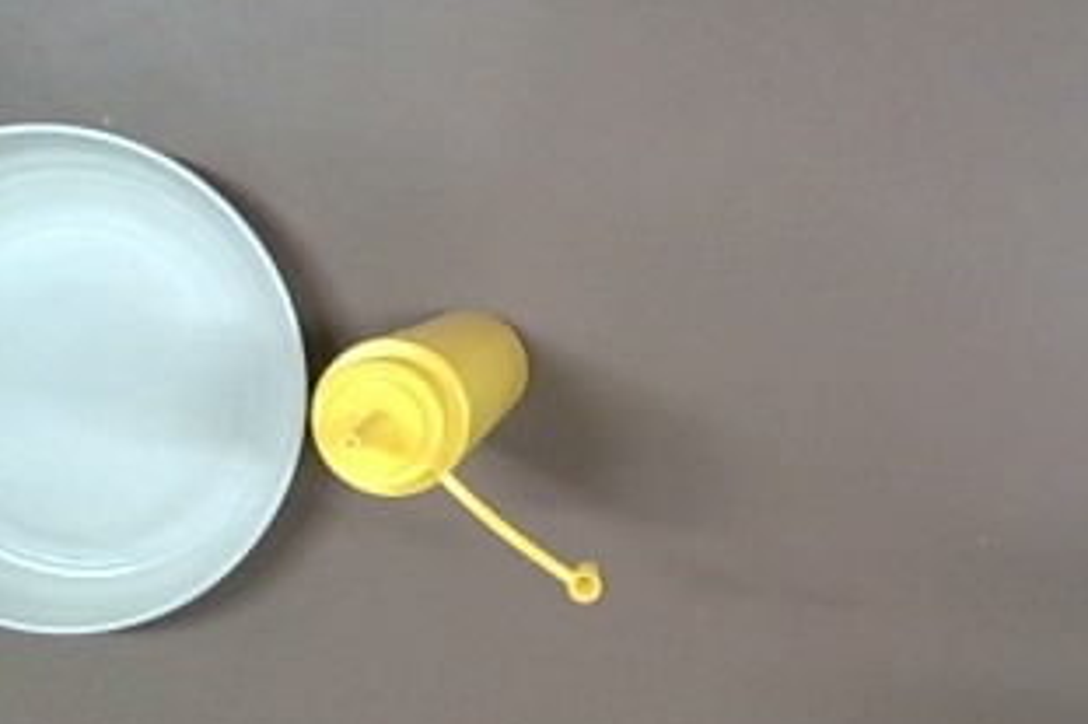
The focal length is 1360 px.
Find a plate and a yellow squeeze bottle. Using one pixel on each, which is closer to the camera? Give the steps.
Plate: at (43, 344), depth ≈ 53.3 cm
Yellow squeeze bottle: at (400, 403), depth ≈ 39.6 cm
Comparison: 39.6 < 53.3
Closer to the camera: yellow squeeze bottle
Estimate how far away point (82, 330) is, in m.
0.532
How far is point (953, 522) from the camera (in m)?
0.544
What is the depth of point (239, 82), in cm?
52.9
